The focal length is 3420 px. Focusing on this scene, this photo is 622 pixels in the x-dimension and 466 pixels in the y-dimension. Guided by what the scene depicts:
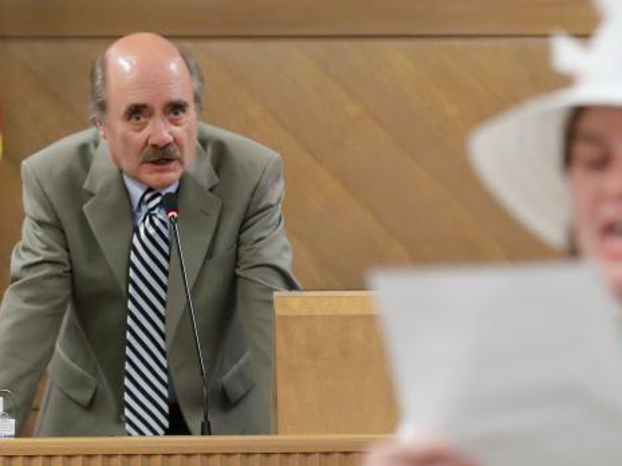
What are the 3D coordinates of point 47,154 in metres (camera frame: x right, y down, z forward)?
(-0.62, -0.18, 8.04)

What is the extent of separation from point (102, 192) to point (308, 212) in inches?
127

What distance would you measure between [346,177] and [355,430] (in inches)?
172

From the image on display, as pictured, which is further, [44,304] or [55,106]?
[55,106]

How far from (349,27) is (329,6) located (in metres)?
0.10

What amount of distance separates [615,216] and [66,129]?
8.35 m

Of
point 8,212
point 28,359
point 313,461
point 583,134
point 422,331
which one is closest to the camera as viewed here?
point 422,331

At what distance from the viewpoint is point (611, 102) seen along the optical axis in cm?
256

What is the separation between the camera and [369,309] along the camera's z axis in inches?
261

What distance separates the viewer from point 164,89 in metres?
7.87

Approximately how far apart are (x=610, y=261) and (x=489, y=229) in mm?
8453

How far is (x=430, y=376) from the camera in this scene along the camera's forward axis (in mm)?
2205

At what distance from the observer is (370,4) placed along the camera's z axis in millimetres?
11009

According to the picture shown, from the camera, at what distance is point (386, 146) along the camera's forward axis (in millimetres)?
11016

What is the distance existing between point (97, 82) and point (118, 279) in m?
0.60

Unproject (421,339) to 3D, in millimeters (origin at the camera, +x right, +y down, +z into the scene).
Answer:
(71, 69, 2196)

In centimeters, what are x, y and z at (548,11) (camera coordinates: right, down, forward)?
(76, -71, 1096)

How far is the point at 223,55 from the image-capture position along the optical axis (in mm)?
10942

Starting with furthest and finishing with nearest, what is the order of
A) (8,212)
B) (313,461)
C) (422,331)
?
(8,212)
(313,461)
(422,331)

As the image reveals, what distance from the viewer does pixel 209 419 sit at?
7454 mm

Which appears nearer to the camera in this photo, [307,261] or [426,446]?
[426,446]

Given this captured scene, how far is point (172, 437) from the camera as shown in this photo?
644cm

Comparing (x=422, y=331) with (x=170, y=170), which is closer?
(x=422, y=331)
